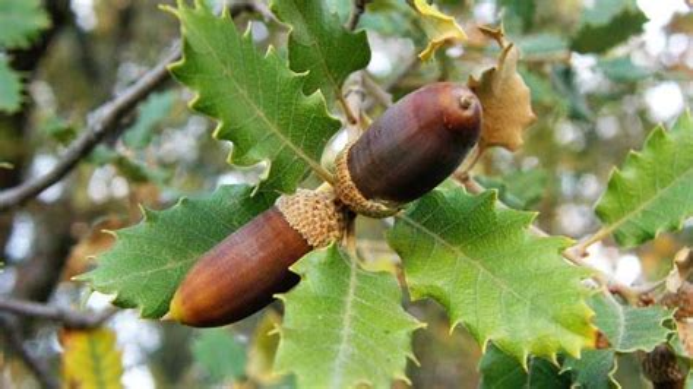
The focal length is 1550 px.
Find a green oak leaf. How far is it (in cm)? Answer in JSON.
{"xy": [494, 274], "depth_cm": 24.7}
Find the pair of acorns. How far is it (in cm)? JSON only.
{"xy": [320, 214], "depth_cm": 24.6}
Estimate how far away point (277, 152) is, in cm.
24.7
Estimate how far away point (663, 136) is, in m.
0.285
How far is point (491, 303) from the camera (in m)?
0.244
